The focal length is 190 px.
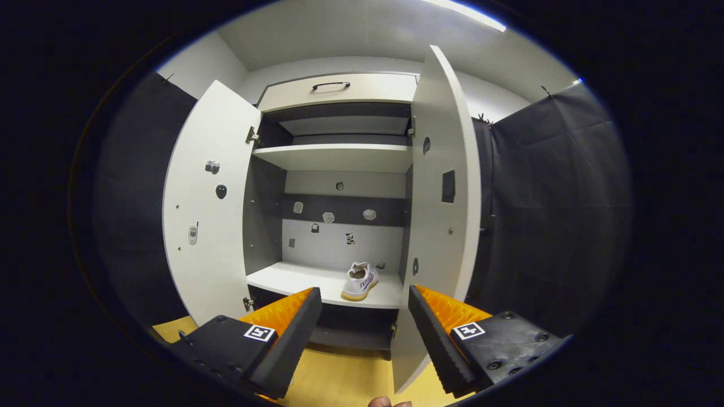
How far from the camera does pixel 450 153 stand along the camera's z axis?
0.639 feet

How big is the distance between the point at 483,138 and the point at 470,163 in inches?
45.25

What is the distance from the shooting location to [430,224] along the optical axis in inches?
10.49

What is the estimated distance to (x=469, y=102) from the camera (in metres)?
1.011

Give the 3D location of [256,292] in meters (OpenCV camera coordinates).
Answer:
(-0.352, 0.349, 0.467)

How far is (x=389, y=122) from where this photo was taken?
1.922 feet

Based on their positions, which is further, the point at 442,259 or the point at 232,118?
the point at 232,118

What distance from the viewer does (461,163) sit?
164 millimetres

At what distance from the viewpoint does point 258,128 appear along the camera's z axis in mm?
454

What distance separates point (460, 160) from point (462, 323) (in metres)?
0.168

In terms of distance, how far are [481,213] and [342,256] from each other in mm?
823

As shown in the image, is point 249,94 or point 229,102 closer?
point 229,102

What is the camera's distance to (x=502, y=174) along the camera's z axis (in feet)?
2.722

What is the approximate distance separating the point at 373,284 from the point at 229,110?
2.285 ft

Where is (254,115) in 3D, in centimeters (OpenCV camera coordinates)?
(-31.7, -29.1, 41.5)

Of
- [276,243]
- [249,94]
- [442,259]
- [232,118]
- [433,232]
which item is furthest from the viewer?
[249,94]

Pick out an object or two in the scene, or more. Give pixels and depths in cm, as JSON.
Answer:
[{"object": "handle", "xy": [330, 83], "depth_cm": 44.0}, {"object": "shelf", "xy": [294, 280], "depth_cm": 50.2}, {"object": "cabinet", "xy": [340, 169], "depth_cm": 69.7}]

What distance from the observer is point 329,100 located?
1.459ft
